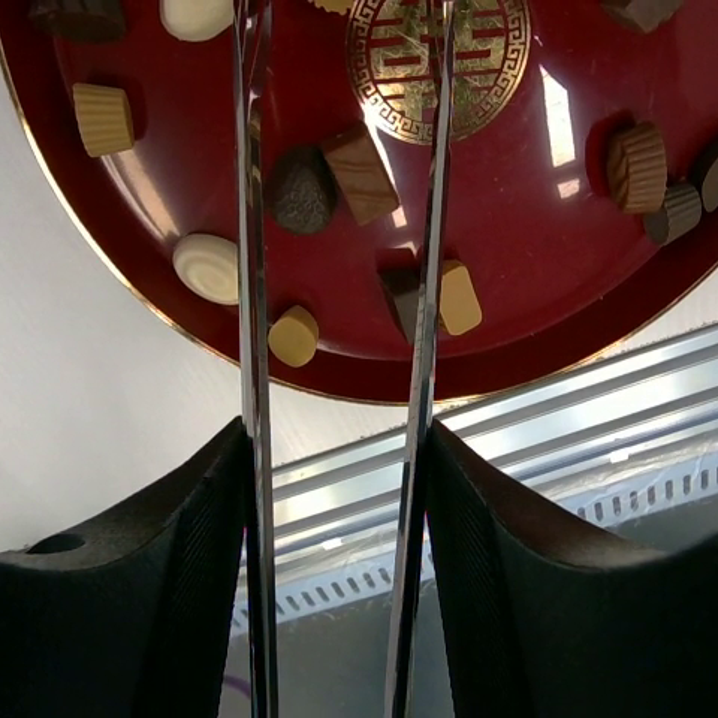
Does the width of the chocolate at (302, 190) exceed 1.3 cm?
yep
What's the distance from my viewpoint to the red plate? (in cm) Number only.
27.3
Give me the depth of the chocolate at (302, 190). (in cm) Number only.
22.9
